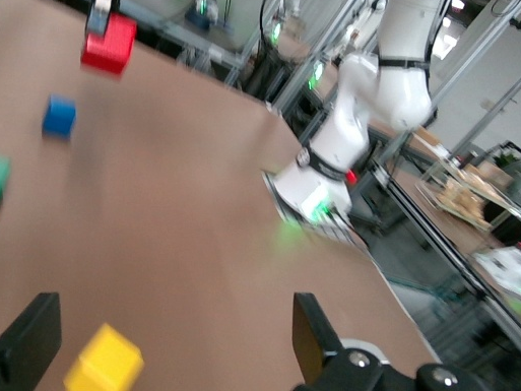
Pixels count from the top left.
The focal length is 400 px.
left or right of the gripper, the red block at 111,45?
left
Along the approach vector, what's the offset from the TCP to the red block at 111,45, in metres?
approx. 0.375 metres
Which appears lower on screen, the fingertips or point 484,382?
point 484,382
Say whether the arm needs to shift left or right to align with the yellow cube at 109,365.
left
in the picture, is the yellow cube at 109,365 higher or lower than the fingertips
lower
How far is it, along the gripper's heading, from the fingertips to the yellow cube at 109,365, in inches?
approx. 8.3 inches
